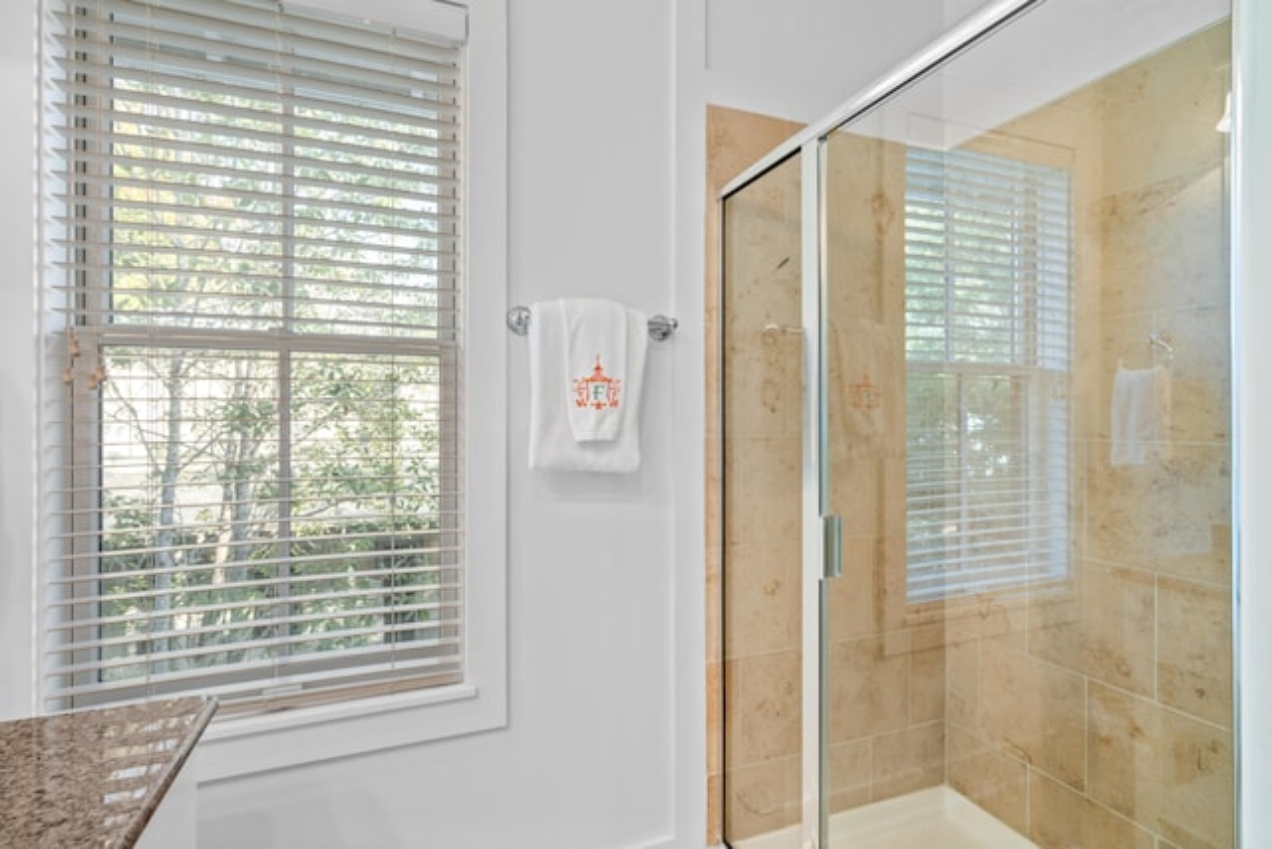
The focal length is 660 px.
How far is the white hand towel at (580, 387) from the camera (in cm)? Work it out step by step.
Opposite edges: (588, 298), (588, 473)
Actual size ≈ 39.0 cm
Size in pixels = 473 - 298 = 175 px
Distance = focal length · actual size / size in pixels = 660 · 39.0 / 175 = 147.1 cm
